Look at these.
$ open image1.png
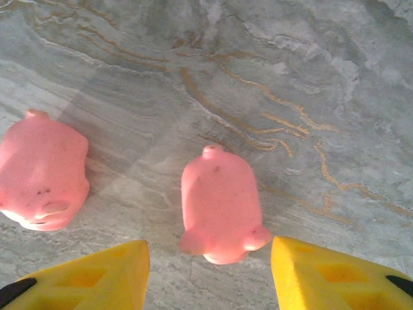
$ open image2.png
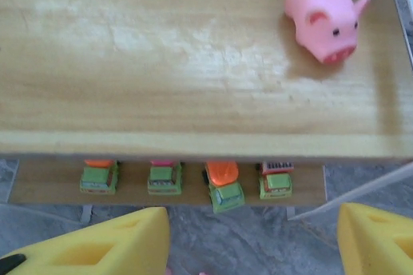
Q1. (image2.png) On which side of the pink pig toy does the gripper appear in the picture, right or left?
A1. left

